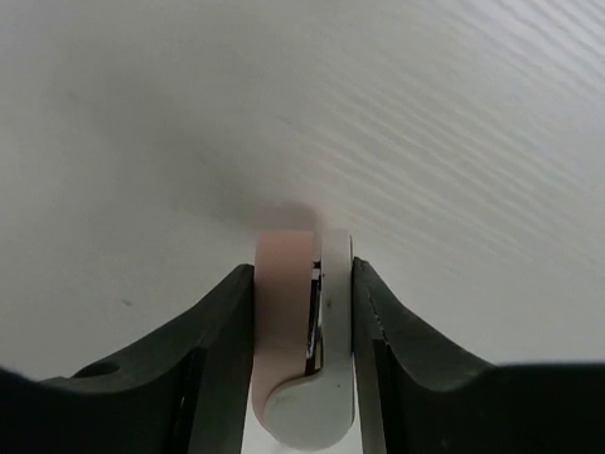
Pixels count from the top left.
Tell me how far it is between the spot at <17, 275> and the spot at <73, 133>. (in centimetres) 5.7 centimeters.
camera to the spot at <585, 66> distance pls
(in centimetres) 14.4 centimeters.
I want the one farther from the camera, the spot at <29, 363> or the spot at <407, 357>. The spot at <29, 363>.
distance camera the spot at <495, 305>
(in centimetres) 17.7 centimeters.
